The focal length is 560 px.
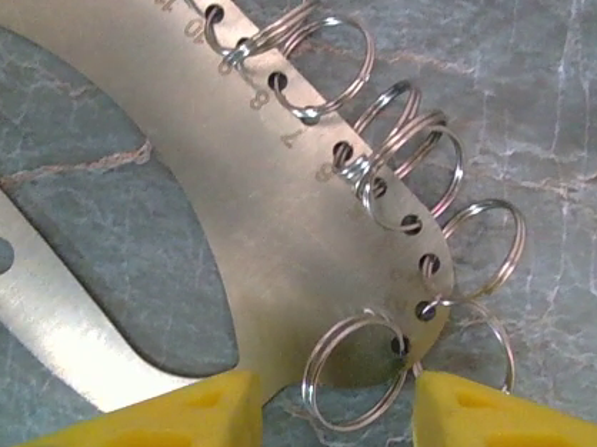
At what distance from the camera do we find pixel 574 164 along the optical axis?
0.360 feet

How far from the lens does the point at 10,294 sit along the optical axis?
0.413ft

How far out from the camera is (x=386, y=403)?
115 mm

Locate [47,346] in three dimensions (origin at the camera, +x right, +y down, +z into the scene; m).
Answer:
(-0.053, 0.026, 0.125)

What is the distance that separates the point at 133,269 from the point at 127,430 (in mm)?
53

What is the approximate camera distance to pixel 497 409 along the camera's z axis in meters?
0.075

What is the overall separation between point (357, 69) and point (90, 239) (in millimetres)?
68

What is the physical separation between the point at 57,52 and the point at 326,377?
0.091 m

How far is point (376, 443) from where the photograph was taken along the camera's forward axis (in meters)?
0.116

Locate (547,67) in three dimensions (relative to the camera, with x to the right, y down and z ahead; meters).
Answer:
(0.052, -0.032, 0.110)

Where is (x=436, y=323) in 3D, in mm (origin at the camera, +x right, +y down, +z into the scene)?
(28, 20, 113)

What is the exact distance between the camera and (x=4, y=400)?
12.6 cm

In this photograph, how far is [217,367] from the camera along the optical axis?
0.120 metres

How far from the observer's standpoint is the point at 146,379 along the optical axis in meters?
0.122

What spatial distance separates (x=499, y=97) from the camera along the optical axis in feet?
0.366

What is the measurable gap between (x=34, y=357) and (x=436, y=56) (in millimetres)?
107

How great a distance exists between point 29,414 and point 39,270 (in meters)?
0.031

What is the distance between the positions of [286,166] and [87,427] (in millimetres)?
62
